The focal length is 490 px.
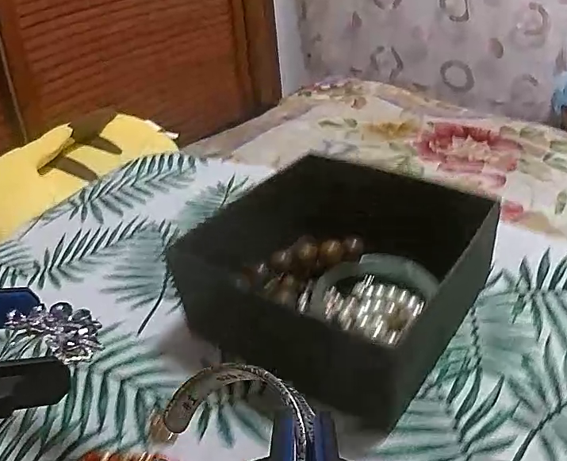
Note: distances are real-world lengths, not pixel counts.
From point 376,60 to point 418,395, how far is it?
2.164 meters

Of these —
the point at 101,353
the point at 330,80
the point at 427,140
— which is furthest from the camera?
the point at 330,80

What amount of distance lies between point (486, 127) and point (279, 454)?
51.42 inches

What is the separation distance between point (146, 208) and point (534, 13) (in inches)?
75.04

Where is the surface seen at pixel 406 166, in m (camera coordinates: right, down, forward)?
(0.271, -0.148, 1.062)

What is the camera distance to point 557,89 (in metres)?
1.757

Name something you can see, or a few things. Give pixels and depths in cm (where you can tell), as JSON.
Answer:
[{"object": "floral bedspread", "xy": [542, 153], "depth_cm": 109.1}, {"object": "silver cuff bangle", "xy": [221, 377]}]

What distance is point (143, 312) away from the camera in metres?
0.290

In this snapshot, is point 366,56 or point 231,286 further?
point 366,56

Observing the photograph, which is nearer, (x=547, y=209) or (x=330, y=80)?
(x=547, y=209)

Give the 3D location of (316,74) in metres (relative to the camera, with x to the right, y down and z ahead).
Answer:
(0.160, -0.789, 2.368)

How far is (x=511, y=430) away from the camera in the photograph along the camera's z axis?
0.187 meters

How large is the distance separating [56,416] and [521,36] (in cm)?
208.0

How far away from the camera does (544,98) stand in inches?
71.10

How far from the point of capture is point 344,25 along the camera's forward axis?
215.5 centimetres

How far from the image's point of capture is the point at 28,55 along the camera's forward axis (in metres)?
0.829

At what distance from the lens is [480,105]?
1978 millimetres

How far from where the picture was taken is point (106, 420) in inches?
8.65
